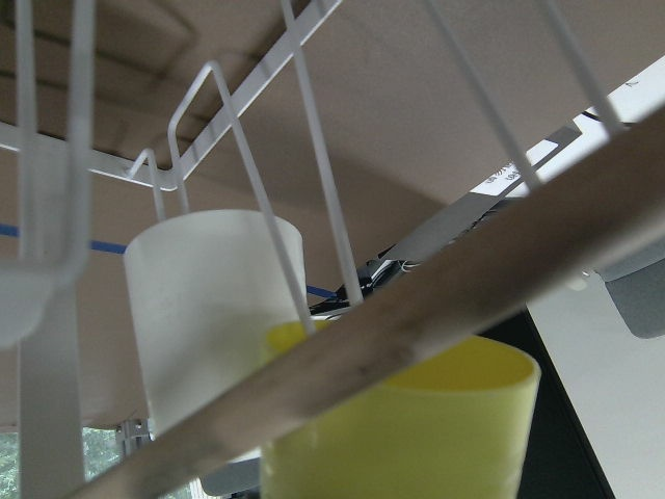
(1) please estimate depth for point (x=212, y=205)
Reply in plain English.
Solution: Point (x=212, y=205) has a depth from the camera of 313 millimeters.
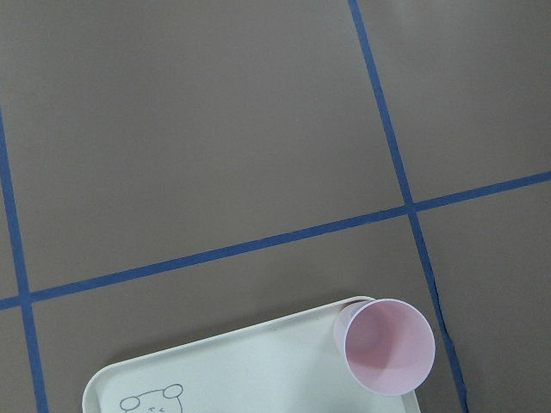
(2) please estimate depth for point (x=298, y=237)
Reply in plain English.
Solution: Point (x=298, y=237) has a depth from the camera of 416 millimeters.
